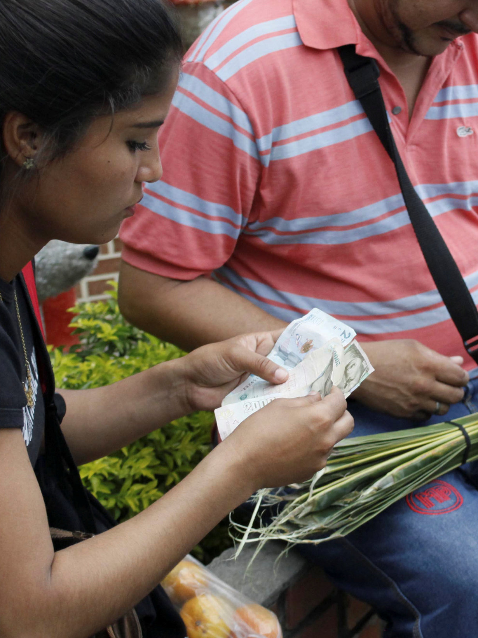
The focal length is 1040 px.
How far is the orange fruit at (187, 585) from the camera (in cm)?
197.8
